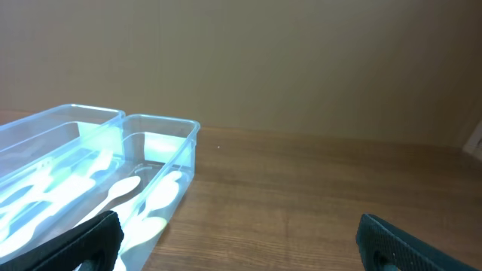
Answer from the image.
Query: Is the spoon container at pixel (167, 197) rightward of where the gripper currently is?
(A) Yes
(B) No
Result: B
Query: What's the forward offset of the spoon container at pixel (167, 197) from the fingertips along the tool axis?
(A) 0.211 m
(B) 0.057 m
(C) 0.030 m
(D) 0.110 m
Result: A
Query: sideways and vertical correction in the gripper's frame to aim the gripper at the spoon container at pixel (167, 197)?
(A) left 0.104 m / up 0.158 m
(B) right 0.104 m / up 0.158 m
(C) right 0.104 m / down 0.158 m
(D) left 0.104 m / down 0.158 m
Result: D
